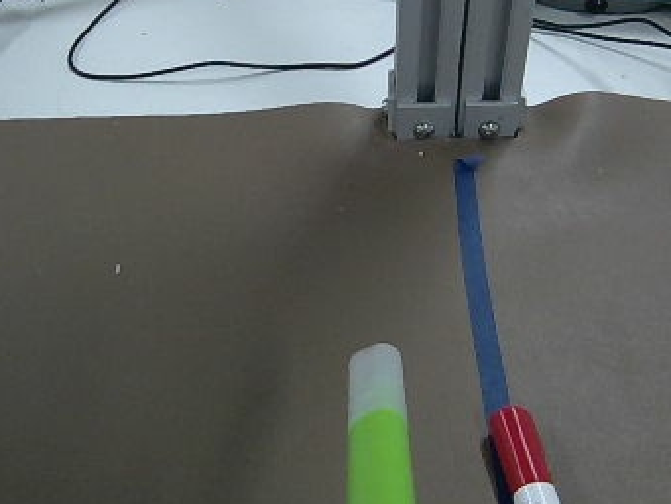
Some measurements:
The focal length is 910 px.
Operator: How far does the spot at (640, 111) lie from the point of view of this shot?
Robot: About 18.6 inches.
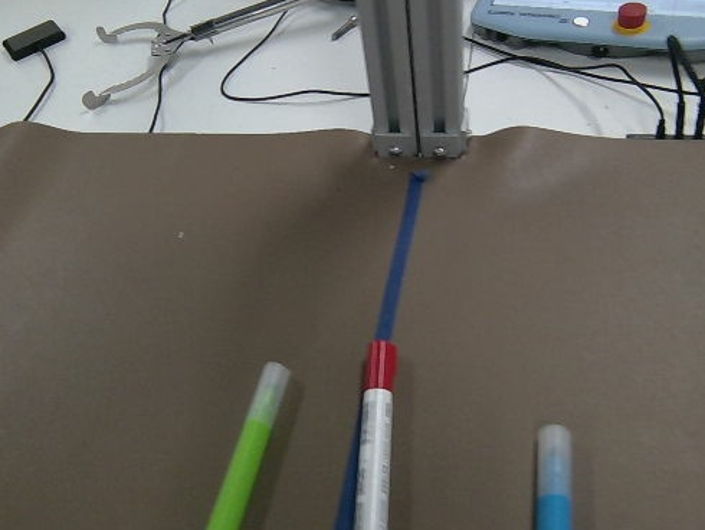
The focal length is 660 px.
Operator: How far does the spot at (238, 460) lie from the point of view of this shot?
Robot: About 13.5 inches.
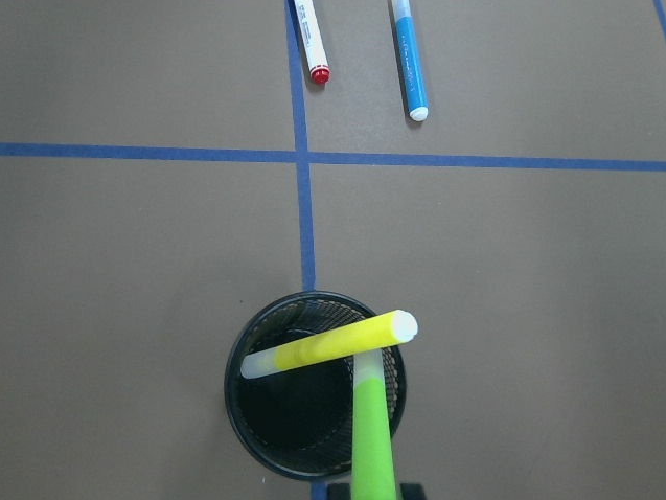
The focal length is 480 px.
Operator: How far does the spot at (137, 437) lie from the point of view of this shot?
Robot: About 11.8 inches.
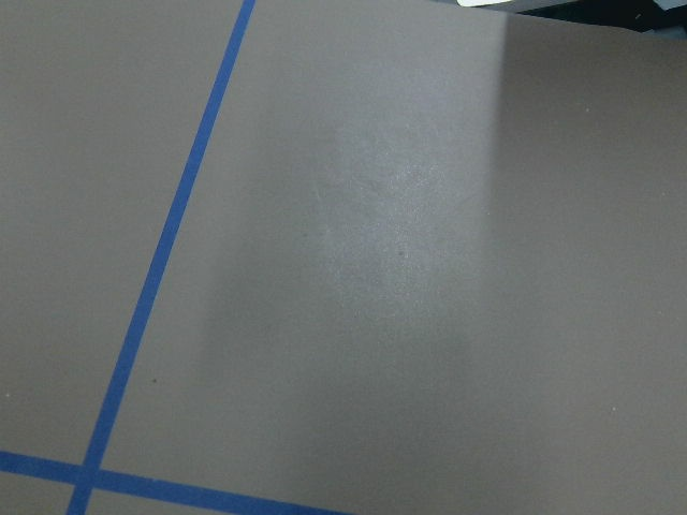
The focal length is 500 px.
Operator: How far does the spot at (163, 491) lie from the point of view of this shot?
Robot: About 10.9 inches.
